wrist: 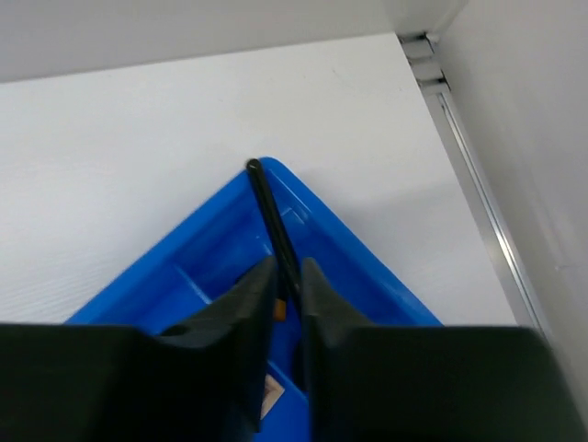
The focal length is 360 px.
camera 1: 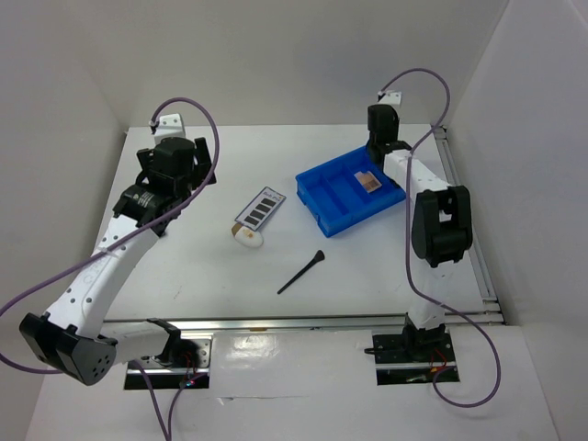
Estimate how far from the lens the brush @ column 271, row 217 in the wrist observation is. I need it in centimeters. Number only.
23.2
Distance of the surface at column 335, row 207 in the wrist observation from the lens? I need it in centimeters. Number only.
32.5
